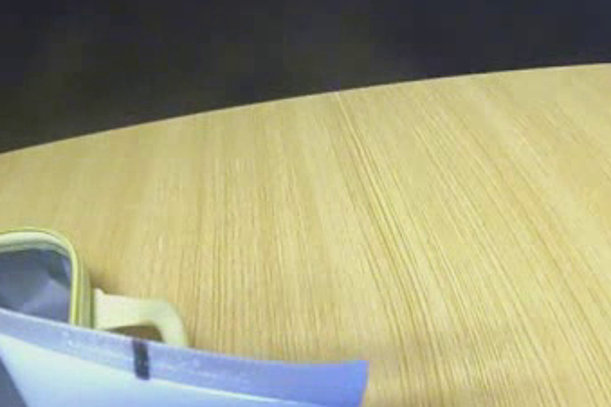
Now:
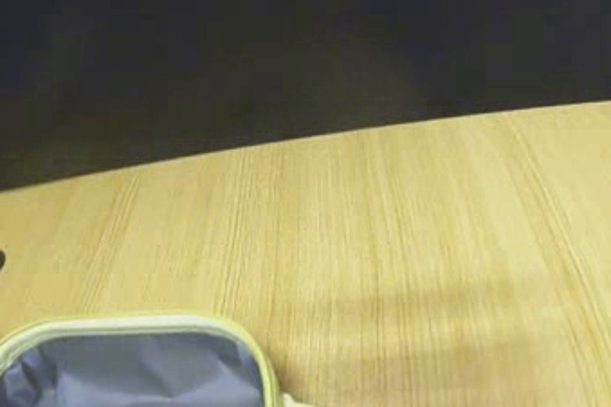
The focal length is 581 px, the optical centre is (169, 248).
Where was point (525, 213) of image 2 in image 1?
[341, 168]
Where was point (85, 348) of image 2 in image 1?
out of view
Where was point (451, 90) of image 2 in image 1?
[280, 72]
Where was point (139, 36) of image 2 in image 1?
[8, 28]
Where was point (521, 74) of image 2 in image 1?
[344, 55]
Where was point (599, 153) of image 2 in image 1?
[421, 120]
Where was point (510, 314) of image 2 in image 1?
[317, 244]
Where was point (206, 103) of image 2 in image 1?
[66, 88]
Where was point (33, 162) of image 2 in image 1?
out of view
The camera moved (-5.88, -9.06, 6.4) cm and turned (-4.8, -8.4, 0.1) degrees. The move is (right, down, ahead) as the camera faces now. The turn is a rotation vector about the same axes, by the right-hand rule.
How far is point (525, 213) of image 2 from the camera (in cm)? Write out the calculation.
In image 1: (341, 168)
Lens distortion: too large to triangulate
Depth by eye ≈ 40.2 cm
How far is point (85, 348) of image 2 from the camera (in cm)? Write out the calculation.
In image 1: out of view, so can't triangulate
Depth by eye ≈ 39.8 cm
